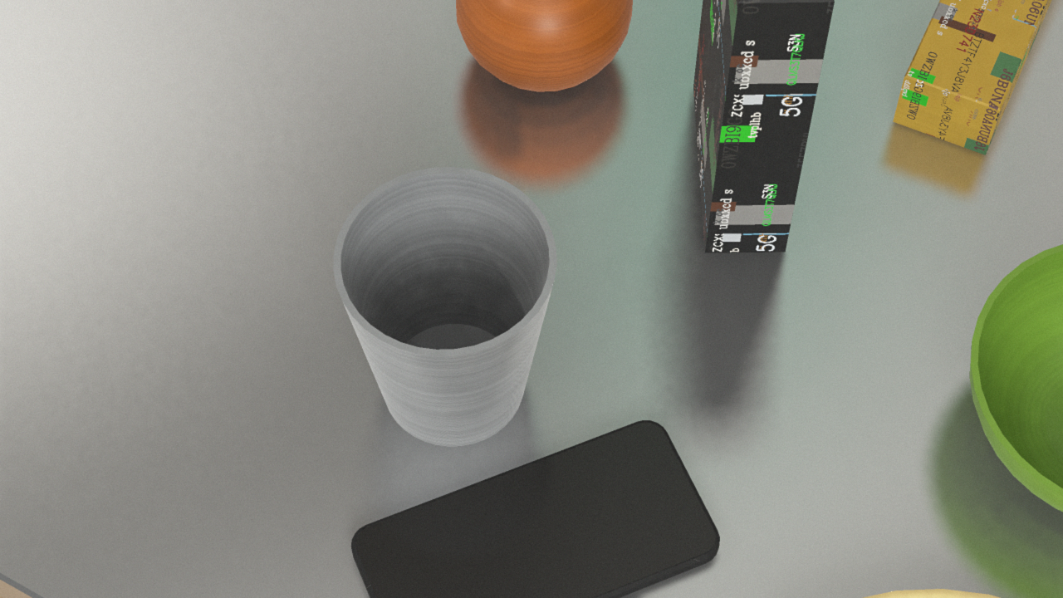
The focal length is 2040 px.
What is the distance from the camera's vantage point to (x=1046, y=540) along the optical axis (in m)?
0.865

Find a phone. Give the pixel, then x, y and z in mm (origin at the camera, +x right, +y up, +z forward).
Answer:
[549, 527], at (8, -96, 860)

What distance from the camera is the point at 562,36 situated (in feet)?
3.057

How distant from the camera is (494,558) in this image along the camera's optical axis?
2.796 feet

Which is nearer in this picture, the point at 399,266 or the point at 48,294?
the point at 399,266

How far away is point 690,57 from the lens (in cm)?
99.9

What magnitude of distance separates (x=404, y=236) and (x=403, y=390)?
6.8cm

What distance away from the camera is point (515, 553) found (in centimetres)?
85.4

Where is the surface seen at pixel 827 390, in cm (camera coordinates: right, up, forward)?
(13.1, -4.1, 90.3)

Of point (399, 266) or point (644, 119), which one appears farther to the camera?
point (644, 119)

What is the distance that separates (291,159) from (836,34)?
275 mm

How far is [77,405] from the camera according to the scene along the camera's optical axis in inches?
35.41

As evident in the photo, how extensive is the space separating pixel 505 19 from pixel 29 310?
0.253 meters

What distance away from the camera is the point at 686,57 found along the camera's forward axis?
0.999 meters

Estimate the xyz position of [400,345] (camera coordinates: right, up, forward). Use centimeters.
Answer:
(-5.1, -1.8, 79.6)

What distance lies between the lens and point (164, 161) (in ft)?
3.173

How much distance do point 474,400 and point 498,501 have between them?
51 mm
